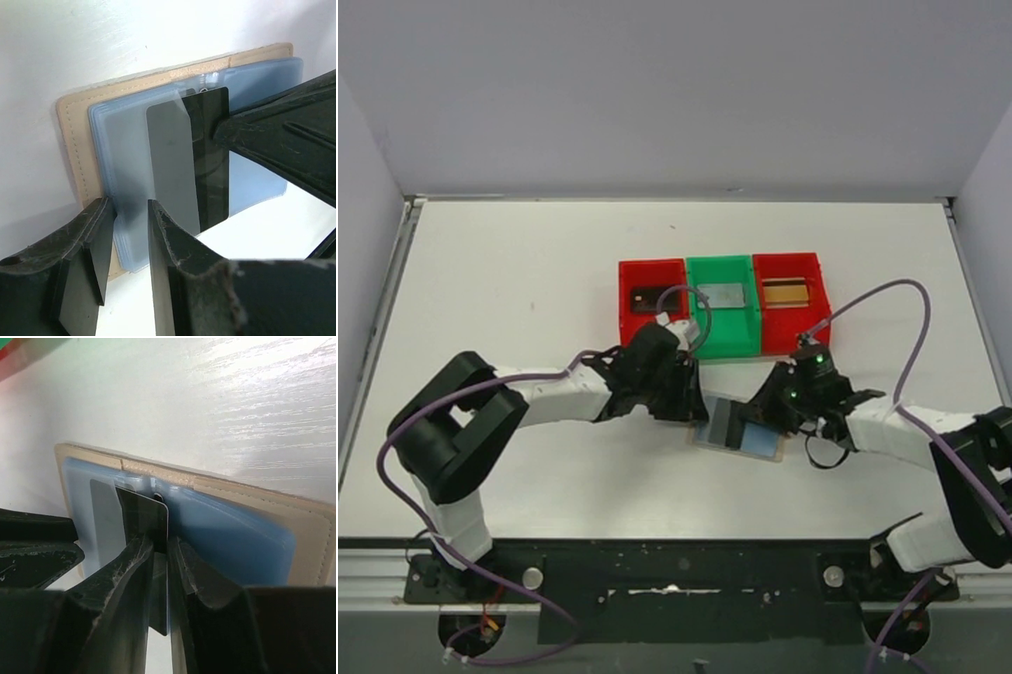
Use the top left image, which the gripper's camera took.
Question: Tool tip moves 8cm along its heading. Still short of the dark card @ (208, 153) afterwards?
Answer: no

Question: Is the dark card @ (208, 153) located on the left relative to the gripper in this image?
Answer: no

